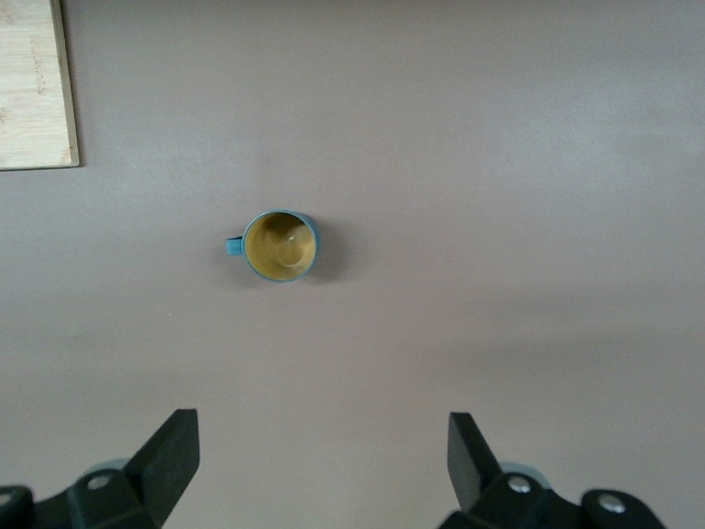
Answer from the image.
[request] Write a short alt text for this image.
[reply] Blue mug between gripper fingers, seen from above
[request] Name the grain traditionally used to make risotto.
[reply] Rice
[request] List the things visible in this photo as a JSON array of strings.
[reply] ["blue mug with a yellow interior", "pale wooden board", "black gripper fingers", "plain greyish surface"]
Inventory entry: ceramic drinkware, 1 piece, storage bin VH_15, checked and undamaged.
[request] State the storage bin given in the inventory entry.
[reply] VH_15
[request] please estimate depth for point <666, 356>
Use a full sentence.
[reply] Seen from the camera, point <666, 356> lies at a depth of 587 mm.
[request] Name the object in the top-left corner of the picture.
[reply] Pale wooden board
